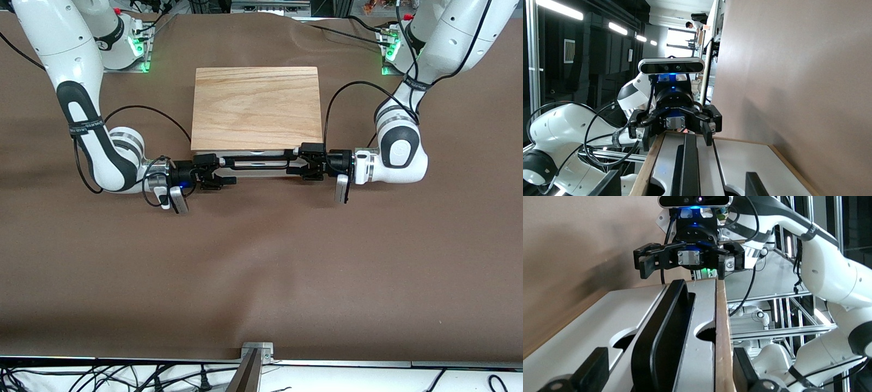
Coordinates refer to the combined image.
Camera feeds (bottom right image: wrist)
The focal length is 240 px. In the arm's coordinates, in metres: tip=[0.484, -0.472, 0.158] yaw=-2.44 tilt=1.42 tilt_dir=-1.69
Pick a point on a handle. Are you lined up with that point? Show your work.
Handle: pixel (666, 342)
Where the gripper would land, going straight down: (657, 355)
Gap right in the picture ≈ 0.020 m
Gap up in the picture ≈ 0.016 m
Picture right, in the arm's axes = (cos(yaw), sin(yaw)) = (cos(-2.44), sin(-2.44)) = (-0.764, -0.645)
Picture up, in the arm's axes = (-sin(yaw), cos(yaw)) = (0.645, -0.764)
Move = gap right · picture right + gap up · picture up = 0.020 · (-0.764, -0.645) + 0.016 · (0.645, -0.764) = (-0.005, -0.025) m
Target = tip + move = (0.484, -0.472) + (-0.005, -0.025) = (0.479, -0.497) m
Length of the move = √((-0.005)² + (-0.025)²) = 0.025 m
Lined up (within 0.02 m)? 0.025 ≥ 0.02, so no
